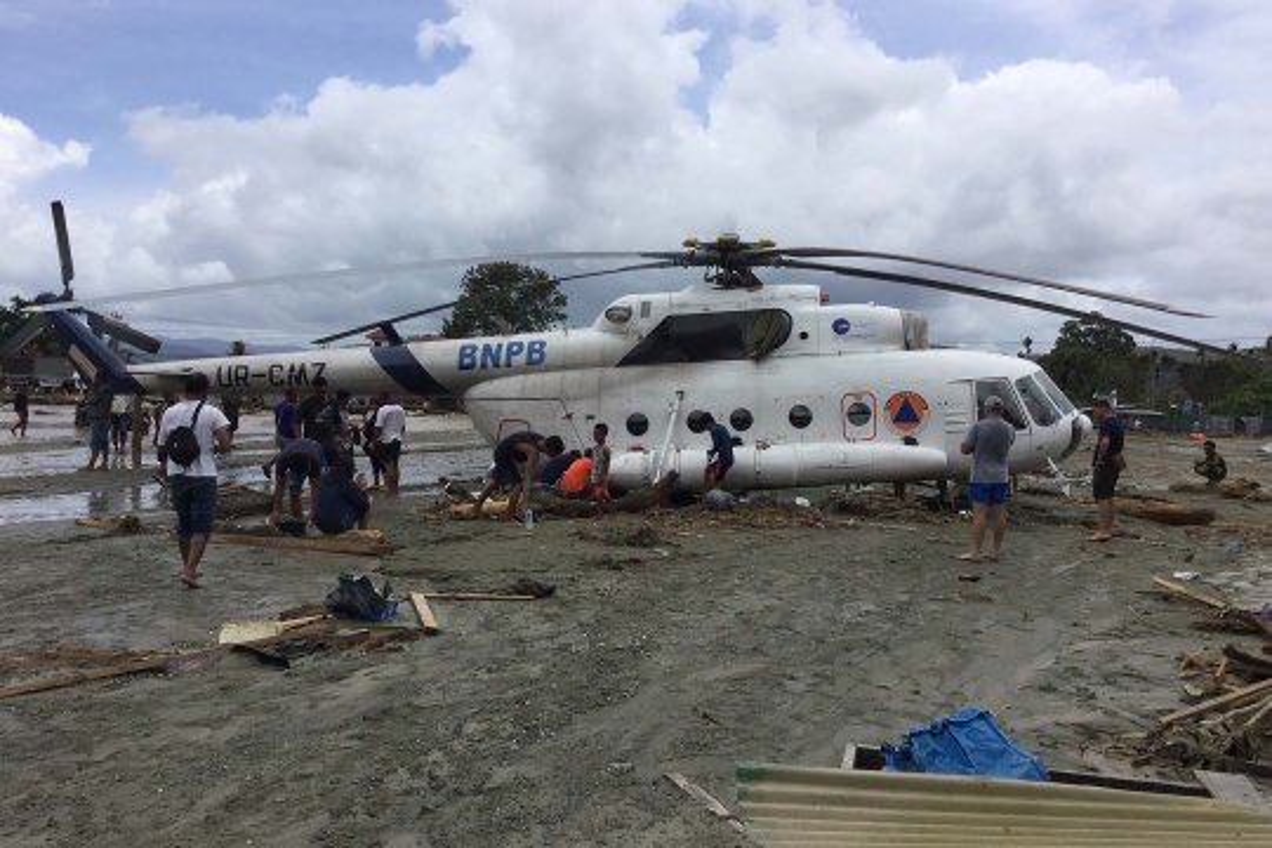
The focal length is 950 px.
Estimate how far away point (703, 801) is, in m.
3.812
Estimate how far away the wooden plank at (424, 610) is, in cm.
659.0
